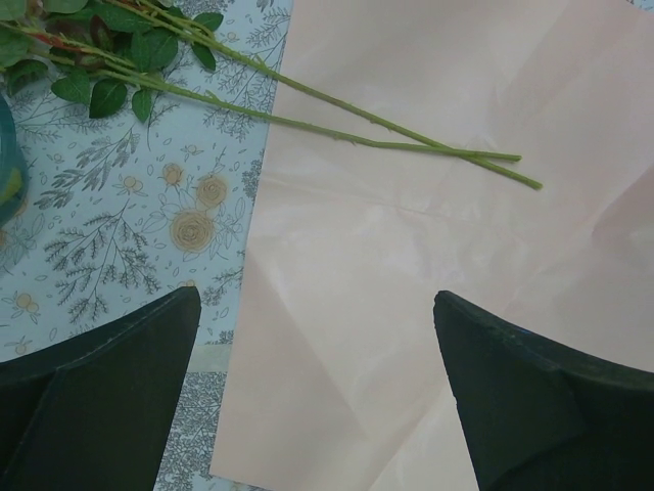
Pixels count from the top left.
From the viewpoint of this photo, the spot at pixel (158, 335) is 4.5 inches away.
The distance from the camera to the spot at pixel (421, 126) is 15.6 inches.
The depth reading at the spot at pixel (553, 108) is 16.2 inches.
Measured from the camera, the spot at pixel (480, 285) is 15.5 inches away.
